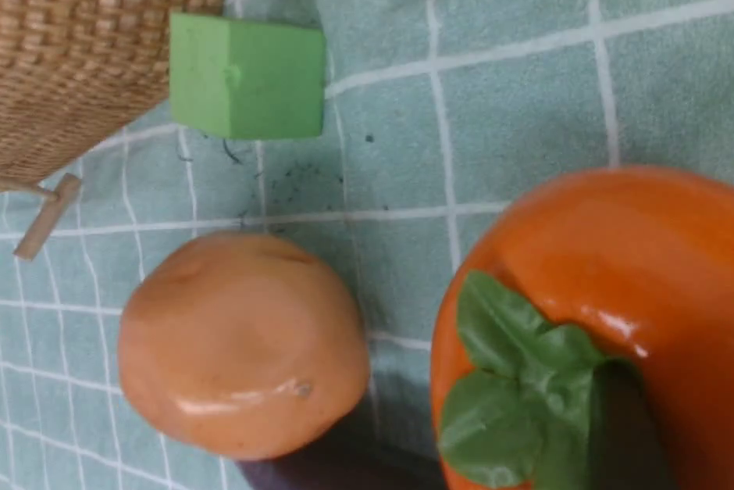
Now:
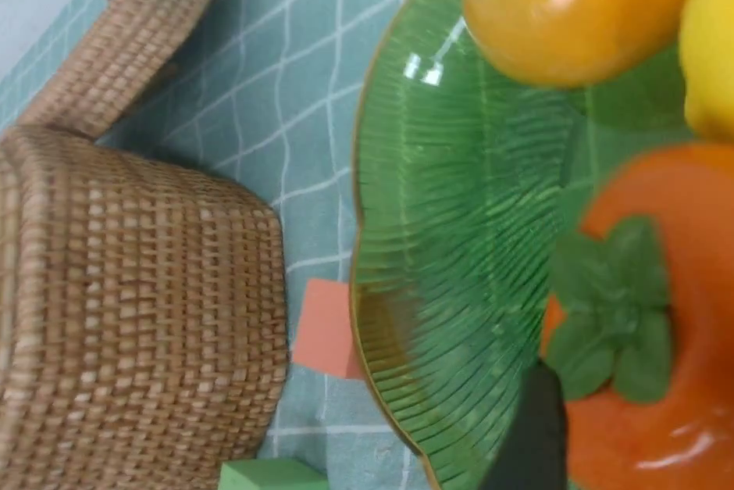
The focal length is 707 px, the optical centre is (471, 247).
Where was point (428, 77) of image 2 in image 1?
out of view
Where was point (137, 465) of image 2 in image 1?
[49, 17]
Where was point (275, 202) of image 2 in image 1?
out of view
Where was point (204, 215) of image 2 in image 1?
out of view
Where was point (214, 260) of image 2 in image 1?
out of view
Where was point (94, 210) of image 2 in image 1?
out of view
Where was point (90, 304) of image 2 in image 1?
out of view
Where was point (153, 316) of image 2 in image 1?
out of view
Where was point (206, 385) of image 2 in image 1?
out of view
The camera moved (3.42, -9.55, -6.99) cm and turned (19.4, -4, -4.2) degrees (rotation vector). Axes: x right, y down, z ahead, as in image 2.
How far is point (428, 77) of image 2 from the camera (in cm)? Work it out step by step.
In image 1: out of view, so can't triangulate
Estimated depth ≈ 27.7 cm
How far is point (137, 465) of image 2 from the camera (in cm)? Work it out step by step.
In image 1: (49, 17)
Lens distortion: small
Without the rotation = (49, 17) rotated by (-19.4, 4, 4.2) degrees = (142, 242)
Parallax in y = 242 - 465 = -223 px
Pixels from centre = 242 - 247 = -5 px
Depth = (focal length * move down - pixels from centre * move ahead) / parallax = (707 * (-9.55) - (-5) * (-6.99)) / (-223) = (-6751.85 - 34.95) / (-223) = -6786.8 / (-223) = 30.4 cm
